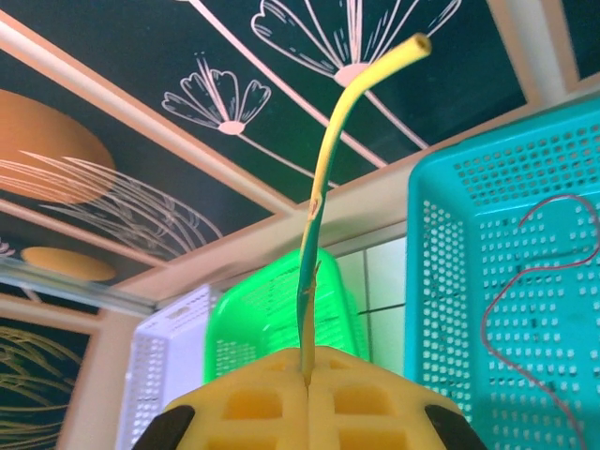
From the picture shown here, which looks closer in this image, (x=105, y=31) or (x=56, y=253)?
(x=105, y=31)

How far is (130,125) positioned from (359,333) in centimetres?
38.2

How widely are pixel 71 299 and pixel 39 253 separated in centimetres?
16.8

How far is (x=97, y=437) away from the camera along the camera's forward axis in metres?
0.81

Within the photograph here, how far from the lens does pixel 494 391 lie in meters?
0.38

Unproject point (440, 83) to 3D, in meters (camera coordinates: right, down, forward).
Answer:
(0.134, -0.139, 0.352)

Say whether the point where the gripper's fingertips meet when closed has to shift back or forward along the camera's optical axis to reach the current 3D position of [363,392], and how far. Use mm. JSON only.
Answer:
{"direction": "back", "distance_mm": 22}

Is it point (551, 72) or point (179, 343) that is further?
point (179, 343)

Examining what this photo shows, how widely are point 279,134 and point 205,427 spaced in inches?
15.19

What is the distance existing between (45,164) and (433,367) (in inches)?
20.87

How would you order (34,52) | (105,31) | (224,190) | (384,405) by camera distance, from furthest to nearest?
(224,190) → (34,52) → (105,31) → (384,405)

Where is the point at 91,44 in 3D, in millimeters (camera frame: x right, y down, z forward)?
(-186, -164, 327)

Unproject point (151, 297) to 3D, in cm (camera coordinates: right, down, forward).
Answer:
(-38.3, 17.7, 95.1)

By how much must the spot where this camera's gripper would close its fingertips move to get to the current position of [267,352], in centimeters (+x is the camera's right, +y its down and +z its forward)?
(-5.6, 17.3, 52.6)

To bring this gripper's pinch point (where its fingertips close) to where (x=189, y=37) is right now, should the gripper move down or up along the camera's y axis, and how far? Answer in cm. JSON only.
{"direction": "up", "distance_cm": 20.0}

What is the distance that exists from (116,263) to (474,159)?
2.279ft

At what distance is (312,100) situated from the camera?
375 mm

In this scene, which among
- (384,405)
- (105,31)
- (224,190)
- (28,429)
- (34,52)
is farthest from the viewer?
(28,429)

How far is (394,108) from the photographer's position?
0.38 m

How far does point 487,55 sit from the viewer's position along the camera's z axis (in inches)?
12.74

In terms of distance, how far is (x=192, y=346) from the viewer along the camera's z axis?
0.76 metres

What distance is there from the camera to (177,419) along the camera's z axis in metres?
0.06

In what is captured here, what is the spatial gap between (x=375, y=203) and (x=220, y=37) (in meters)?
0.31

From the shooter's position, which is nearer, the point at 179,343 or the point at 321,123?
the point at 321,123

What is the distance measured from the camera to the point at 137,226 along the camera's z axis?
620 mm

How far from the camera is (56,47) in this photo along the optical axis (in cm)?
33.1

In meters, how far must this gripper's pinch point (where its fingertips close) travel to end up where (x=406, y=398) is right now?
0.03
